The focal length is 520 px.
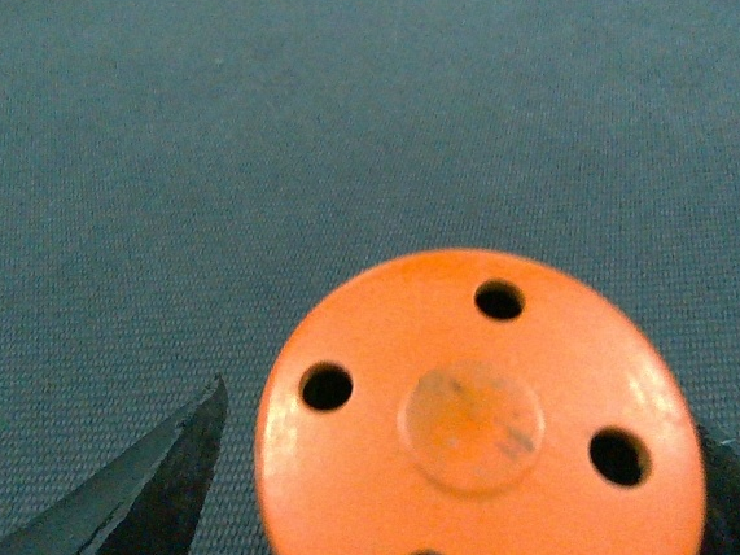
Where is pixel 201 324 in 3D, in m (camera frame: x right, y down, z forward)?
(-0.049, 0.014, 0.152)

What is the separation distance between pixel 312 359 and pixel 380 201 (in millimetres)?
117

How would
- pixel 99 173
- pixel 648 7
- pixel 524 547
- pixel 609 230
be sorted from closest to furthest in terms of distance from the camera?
1. pixel 524 547
2. pixel 609 230
3. pixel 99 173
4. pixel 648 7

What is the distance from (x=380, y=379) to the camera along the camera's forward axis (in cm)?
6.8

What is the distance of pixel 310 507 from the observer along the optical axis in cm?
6.3

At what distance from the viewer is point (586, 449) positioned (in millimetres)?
63

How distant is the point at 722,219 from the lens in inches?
6.65

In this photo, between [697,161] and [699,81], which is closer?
[697,161]

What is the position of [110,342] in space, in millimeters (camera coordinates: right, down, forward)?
(-75, 19, 150)

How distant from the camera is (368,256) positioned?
0.542 feet

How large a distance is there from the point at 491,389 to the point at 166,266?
13.0 centimetres

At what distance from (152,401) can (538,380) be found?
4.29 inches

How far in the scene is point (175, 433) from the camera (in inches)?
3.12

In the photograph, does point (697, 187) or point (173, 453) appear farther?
point (697, 187)

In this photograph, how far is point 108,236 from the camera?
0.18 metres

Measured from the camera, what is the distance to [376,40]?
24.8cm

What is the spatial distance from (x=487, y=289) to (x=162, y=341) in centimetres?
10.9

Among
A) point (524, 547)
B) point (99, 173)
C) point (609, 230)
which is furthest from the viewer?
point (99, 173)

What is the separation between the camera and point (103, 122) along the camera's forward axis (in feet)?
0.71

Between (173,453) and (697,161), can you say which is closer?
(173,453)

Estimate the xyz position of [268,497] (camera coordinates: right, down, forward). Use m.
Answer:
(-0.013, 0.028, 0.065)

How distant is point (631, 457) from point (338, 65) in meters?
0.21

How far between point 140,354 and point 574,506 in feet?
0.41
